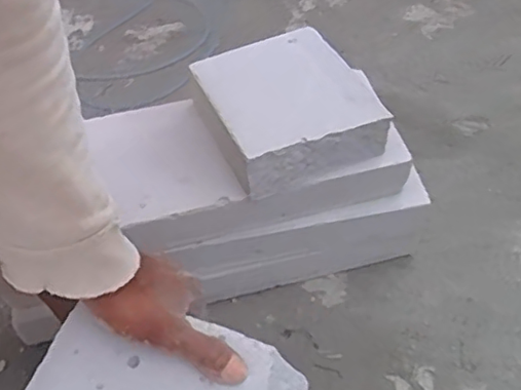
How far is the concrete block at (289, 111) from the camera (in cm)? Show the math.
Endpoints: (212, 134), (366, 79)
Physical size ≈ 22.6 cm
Apparent size = √((366 - 212)² + (134 - 79)²) = 164 px
Focal length ≈ 610 px
Depth = focal length × physical size / apparent size = 610 × 22.6 / 164 = 84.1 cm
